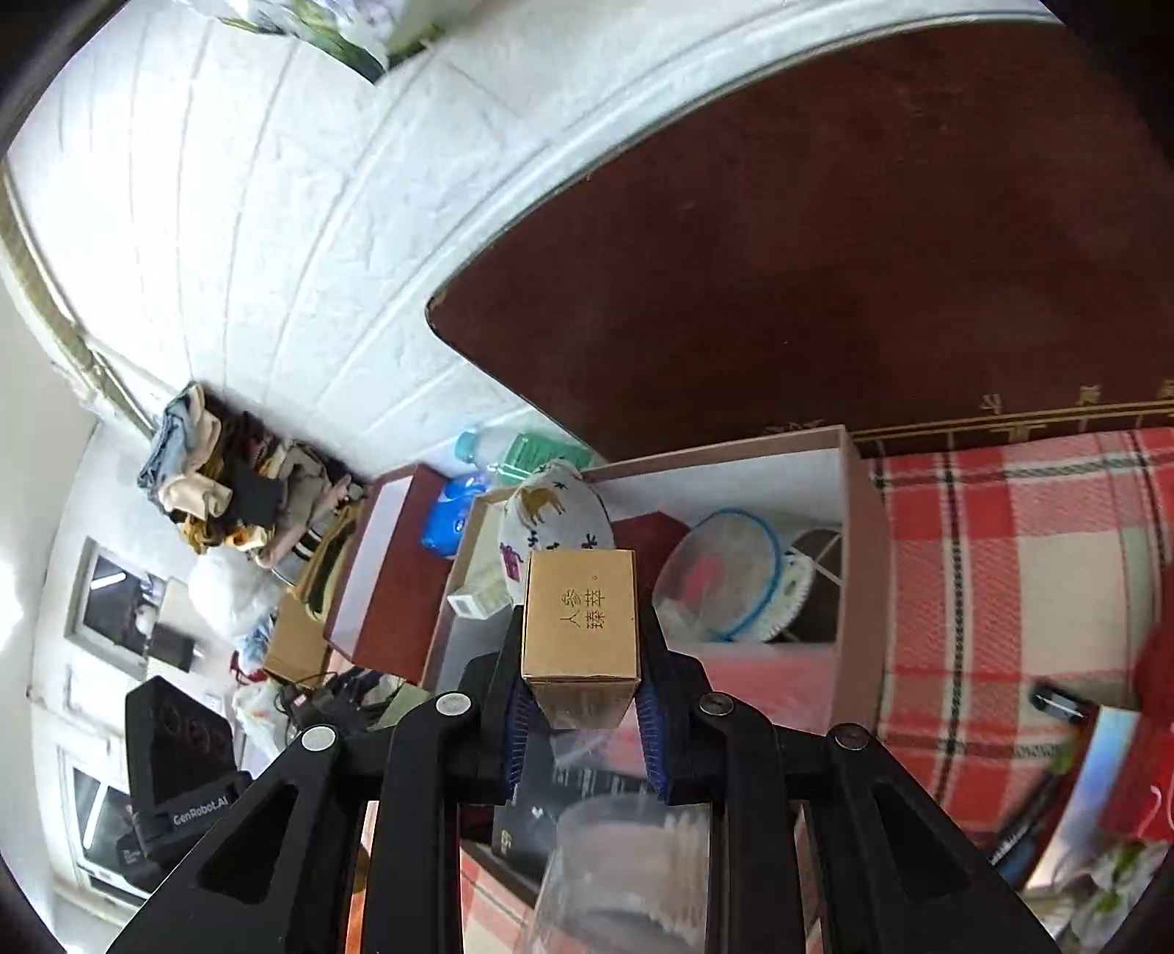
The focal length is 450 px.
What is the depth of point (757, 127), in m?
0.116
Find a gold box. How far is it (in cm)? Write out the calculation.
Position in the image: (580, 624)
Edges: (522, 641), (638, 637)
Size in the image = √((638 − 522)² + (641 − 637)²) = 116 px
Real size ≈ 2.5 cm
Distance from the camera = focal length × real size / size in the image = 450 × 2.5 / 116 = 9.7 cm
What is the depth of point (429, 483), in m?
0.603
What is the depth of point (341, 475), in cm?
71.6
